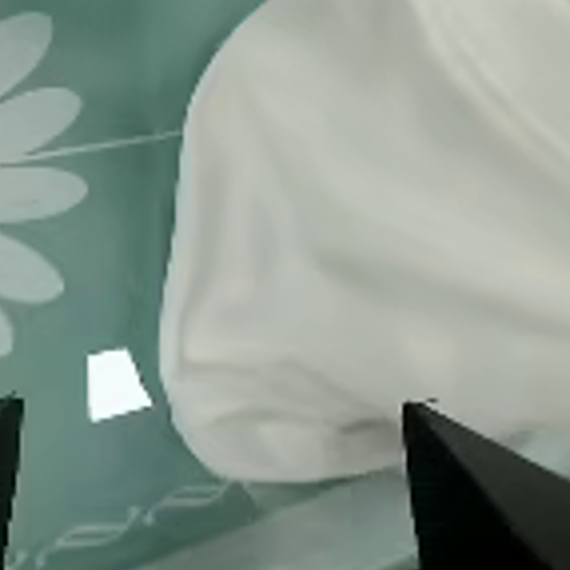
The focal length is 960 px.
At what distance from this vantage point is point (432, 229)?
12.49 inches

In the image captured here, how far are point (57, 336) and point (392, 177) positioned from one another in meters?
0.117

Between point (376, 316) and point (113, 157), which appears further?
point (376, 316)

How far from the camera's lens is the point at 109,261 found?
252mm

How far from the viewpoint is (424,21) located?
289 millimetres

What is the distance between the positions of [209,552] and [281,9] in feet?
0.559

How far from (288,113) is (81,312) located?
0.081m

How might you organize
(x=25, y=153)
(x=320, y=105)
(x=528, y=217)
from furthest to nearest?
1. (x=528, y=217)
2. (x=320, y=105)
3. (x=25, y=153)

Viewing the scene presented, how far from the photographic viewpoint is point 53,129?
9.10 inches

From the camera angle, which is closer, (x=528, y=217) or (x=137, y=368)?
(x=137, y=368)

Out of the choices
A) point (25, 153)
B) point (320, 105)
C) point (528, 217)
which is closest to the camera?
point (25, 153)

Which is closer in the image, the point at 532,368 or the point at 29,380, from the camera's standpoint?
the point at 29,380

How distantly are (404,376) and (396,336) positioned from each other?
0.055ft

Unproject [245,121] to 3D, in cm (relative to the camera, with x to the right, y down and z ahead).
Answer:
(-1.1, -4.5, 26.3)

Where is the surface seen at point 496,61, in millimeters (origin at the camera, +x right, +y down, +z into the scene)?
(67, -71, 311)

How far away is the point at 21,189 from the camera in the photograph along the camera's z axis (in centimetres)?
23.1

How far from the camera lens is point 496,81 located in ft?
1.030

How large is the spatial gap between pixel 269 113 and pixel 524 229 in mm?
122

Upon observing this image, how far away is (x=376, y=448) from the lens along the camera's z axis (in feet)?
1.112

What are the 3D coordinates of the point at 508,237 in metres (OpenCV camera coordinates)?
(0.078, -0.017, 0.341)

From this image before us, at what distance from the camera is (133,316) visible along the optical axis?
0.859 feet

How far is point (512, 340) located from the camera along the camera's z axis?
0.362 m

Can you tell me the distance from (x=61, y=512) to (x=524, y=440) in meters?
0.201
